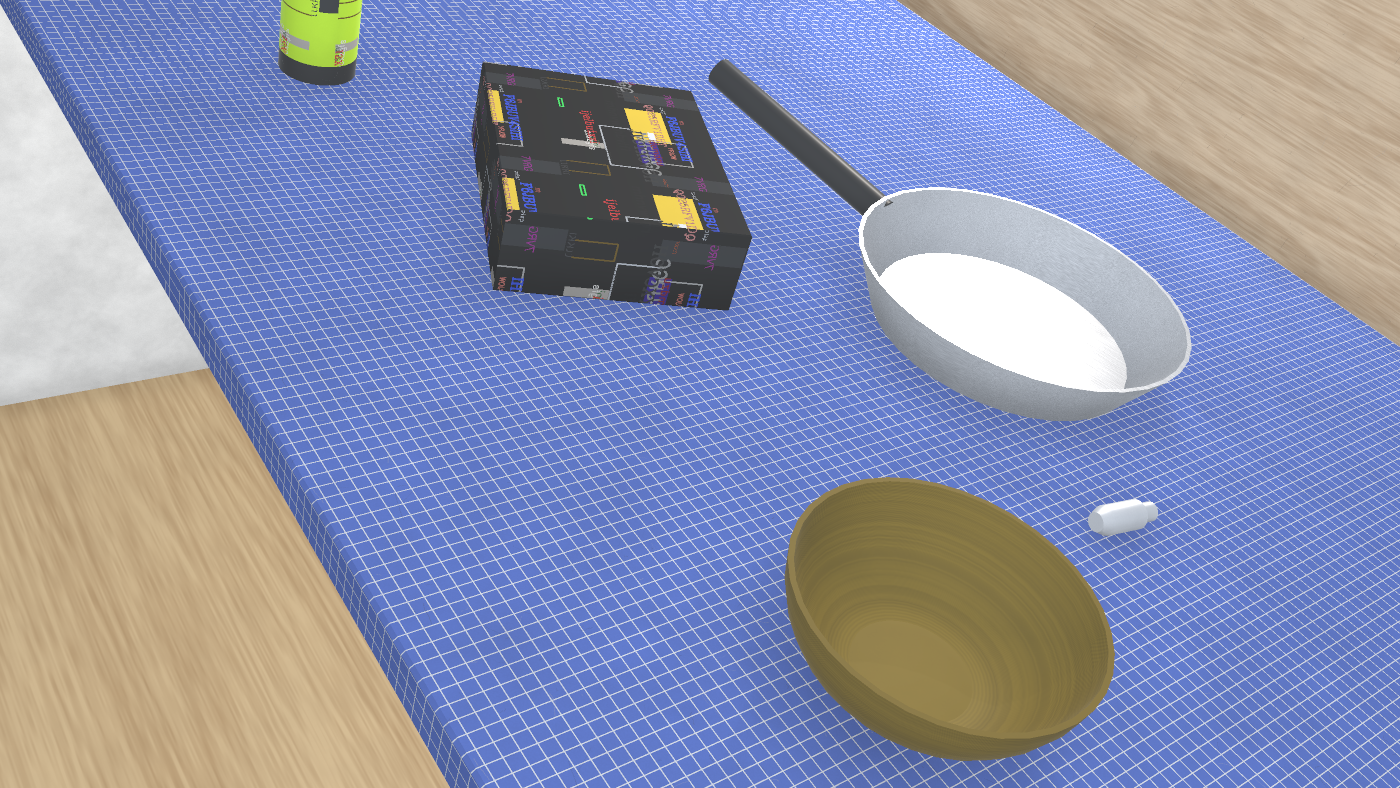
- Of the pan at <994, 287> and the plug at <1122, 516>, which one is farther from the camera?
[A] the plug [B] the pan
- B
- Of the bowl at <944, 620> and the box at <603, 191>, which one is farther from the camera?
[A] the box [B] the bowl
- A
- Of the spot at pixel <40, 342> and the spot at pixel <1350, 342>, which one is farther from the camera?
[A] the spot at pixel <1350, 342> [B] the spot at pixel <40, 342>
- B
